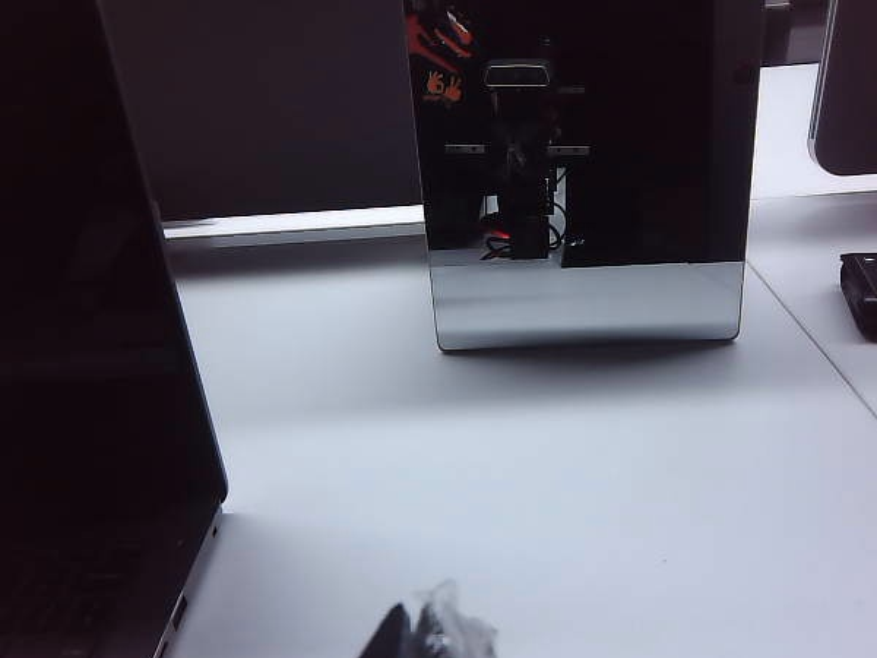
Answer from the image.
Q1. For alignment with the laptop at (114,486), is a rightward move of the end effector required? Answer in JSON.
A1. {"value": false}

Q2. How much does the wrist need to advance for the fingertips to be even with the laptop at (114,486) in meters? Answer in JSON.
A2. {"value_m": 0.163}

